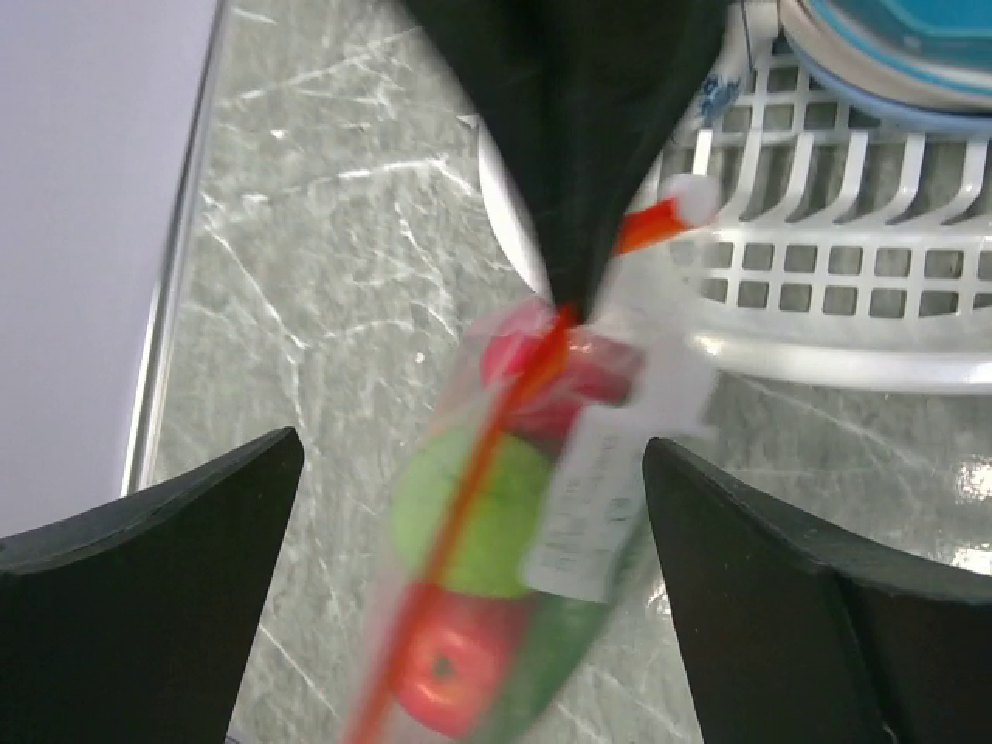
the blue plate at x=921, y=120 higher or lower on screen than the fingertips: higher
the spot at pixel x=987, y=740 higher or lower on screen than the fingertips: lower
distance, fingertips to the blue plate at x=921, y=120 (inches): 9.9
